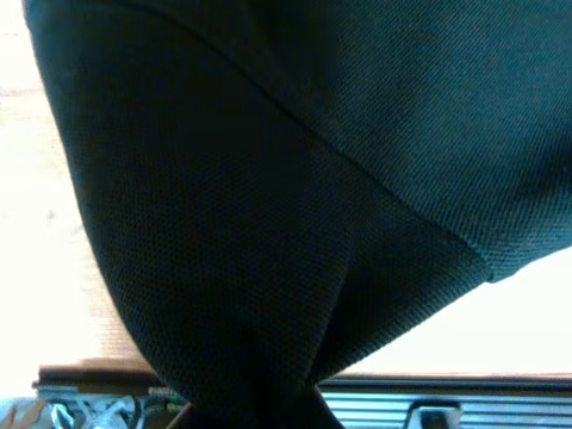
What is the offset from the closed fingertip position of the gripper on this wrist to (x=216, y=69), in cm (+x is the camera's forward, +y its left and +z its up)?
(8.1, 2.5, 10.0)

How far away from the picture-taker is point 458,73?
0.19 m

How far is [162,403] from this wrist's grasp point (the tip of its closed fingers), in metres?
0.32

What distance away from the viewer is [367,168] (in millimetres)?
193

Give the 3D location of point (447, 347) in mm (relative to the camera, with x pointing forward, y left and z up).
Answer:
(350, -142, -118)

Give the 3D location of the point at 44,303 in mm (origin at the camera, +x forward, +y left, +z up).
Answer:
(328, 214, -79)

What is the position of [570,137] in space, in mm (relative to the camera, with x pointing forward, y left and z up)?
(202, -143, 39)

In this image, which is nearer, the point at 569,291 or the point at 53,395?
the point at 569,291

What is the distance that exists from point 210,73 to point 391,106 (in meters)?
0.09

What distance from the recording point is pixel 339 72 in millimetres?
186

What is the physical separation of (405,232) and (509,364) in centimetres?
25.8

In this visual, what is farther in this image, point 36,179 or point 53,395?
point 53,395

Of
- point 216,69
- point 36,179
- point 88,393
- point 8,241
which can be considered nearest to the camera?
point 216,69

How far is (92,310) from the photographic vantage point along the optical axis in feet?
1.09

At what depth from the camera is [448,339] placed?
342mm

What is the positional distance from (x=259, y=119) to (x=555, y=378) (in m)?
0.38

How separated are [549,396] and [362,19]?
0.38m

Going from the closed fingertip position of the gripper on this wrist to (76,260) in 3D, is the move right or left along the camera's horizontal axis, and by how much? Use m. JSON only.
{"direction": "left", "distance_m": 0.160}

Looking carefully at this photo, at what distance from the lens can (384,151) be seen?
0.632ft

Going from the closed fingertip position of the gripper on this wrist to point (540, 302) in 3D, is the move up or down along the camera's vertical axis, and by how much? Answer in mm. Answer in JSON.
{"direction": "down", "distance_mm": 34}

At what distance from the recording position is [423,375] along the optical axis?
37.6 cm

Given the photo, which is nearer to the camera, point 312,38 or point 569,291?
point 312,38

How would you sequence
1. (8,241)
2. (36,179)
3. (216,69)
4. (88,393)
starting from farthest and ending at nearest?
(88,393) → (8,241) → (36,179) → (216,69)

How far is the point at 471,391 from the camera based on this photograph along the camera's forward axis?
1.218 ft

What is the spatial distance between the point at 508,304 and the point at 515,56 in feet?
0.66

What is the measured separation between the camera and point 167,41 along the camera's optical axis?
0.571ft

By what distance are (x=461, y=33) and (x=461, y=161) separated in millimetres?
61
